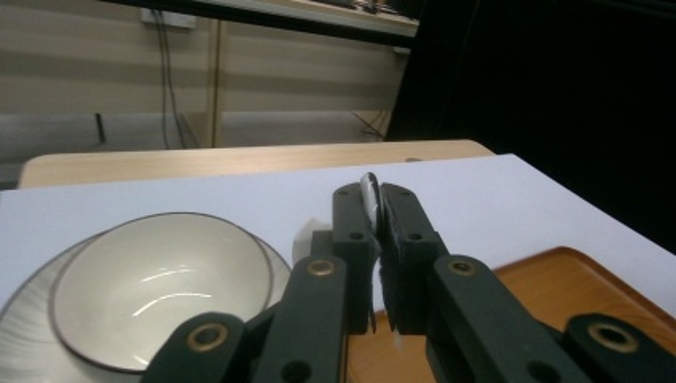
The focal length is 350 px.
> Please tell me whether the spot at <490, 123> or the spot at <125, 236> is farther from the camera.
The spot at <490, 123>
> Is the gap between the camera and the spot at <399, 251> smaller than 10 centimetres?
Yes
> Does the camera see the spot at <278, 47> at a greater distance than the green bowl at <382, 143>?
No green bowl in view
